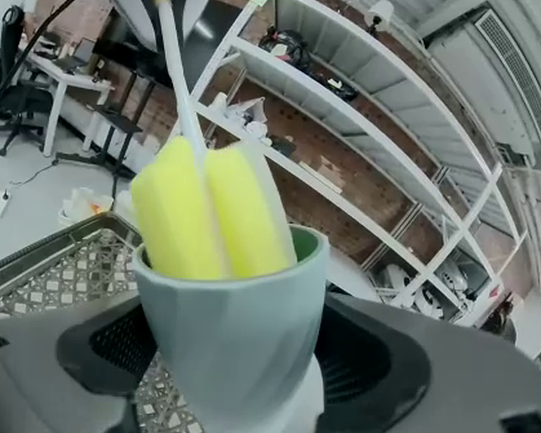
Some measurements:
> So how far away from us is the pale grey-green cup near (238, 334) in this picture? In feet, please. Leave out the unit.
0.2
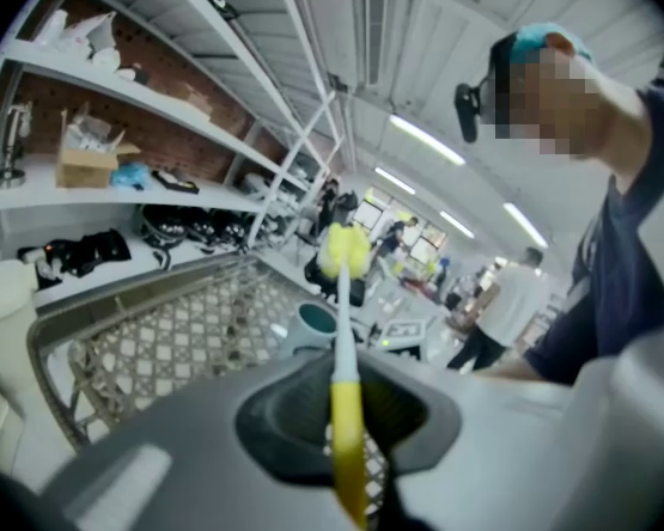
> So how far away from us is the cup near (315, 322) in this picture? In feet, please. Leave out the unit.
1.0
